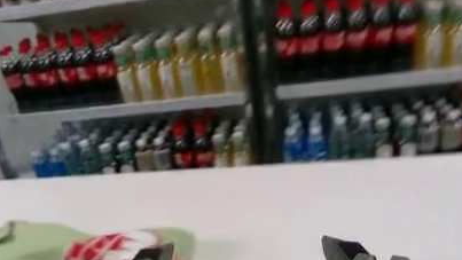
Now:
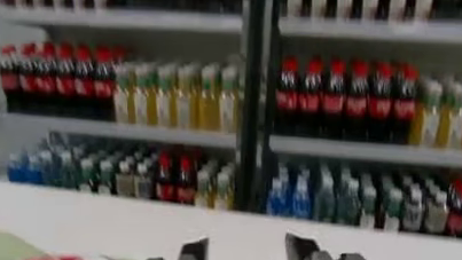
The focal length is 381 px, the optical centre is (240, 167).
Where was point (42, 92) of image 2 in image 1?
[47, 85]
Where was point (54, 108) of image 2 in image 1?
[62, 99]
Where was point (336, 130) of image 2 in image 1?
[339, 67]
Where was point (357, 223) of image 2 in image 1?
[374, 155]
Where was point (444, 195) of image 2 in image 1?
[457, 111]
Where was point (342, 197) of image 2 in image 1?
[355, 132]
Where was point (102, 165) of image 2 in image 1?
[119, 145]
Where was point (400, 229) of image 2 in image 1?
[418, 153]
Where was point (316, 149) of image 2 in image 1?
[323, 90]
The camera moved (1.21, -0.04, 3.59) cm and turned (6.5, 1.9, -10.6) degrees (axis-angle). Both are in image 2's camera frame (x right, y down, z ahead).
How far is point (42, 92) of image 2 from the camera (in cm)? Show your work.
Match in image 1: (47, 85)
Lens distortion: small
Corrected for the turn = (47, 85) rotated by (-6.5, -1.9, 10.6) degrees = (50, 93)
Shift in x = 50 − 42 = 8 px, too small to triangulate
Depth ≈ 132.5 cm
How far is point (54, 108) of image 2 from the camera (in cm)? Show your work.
Match in image 1: (62, 99)
Lens distortion: small
Corrected for the turn = (62, 99) rotated by (-6.5, -1.9, 10.6) degrees = (62, 109)
Shift in x = 62 − 54 = 8 px, too small to triangulate
Depth ≈ 134.6 cm
